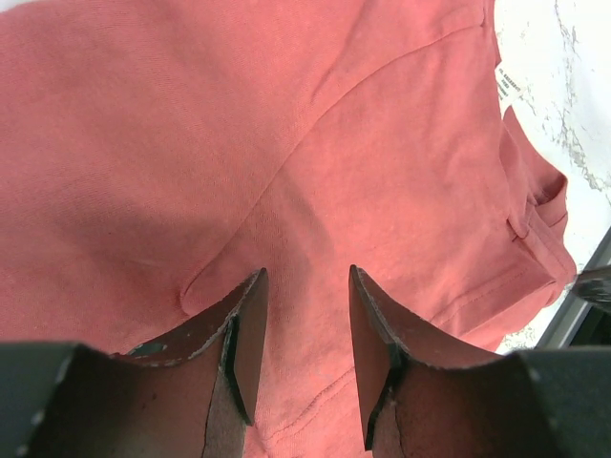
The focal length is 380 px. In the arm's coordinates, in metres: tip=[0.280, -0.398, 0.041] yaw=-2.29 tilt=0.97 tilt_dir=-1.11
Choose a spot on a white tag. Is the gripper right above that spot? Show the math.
White tag: pixel (510, 88)
Going straight down, the gripper lands at: (278, 270)
Error right in the picture ≈ 0.172 m
Error up in the picture ≈ 0.115 m
Picture right, in the arm's axes = (cos(yaw), sin(yaw)) = (cos(-2.29), sin(-2.29)) = (-0.659, -0.752)
Picture up, in the arm's axes = (-sin(yaw), cos(yaw)) = (0.752, -0.659)
Move = error right * picture right + error up * picture up = 0.172 * (-0.659, -0.752) + 0.115 * (0.752, -0.659) = (-0.027, -0.205) m
Goal = tip + move = (0.280, -0.398) + (-0.027, -0.205) = (0.253, -0.603) m
Distance to move = sqrt((-0.027)^2 + (-0.205)^2) = 0.207 m
Lined up (within 0.02 m)? 0.207 >= 0.02, so no
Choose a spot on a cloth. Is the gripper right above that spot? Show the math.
Cloth: pixel (192, 145)
Going straight down, the gripper lands at: (278, 270)
Error right in the picture ≈ -0.039 m
Error up in the picture ≈ 0.054 m
Picture right, in the arm's axes = (cos(yaw), sin(yaw)) = (cos(-2.29), sin(-2.29)) = (-0.659, -0.752)
Picture up, in the arm's axes = (-sin(yaw), cos(yaw)) = (0.752, -0.659)
Move = error right * picture right + error up * picture up = -0.039 * (-0.659, -0.752) + 0.054 * (0.752, -0.659) = (0.066, -0.006) m
Goal = tip + move = (0.280, -0.398) + (0.066, -0.006) = (0.346, -0.404) m
Distance to move = sqrt(0.066^2 + (-0.006)^2) = 0.066 m
Lined up (within 0.02 m)? 0.066 >= 0.02, so no
